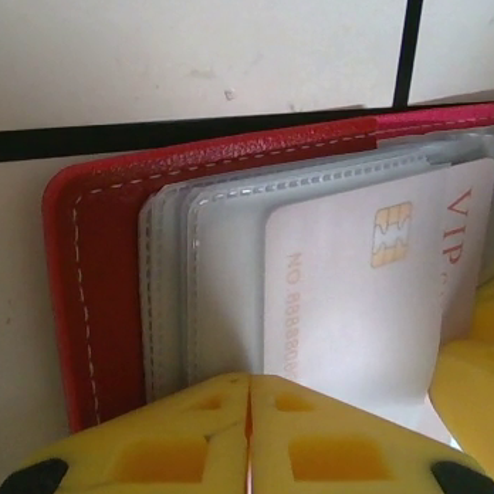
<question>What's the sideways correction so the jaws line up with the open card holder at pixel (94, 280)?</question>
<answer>21 mm left</answer>
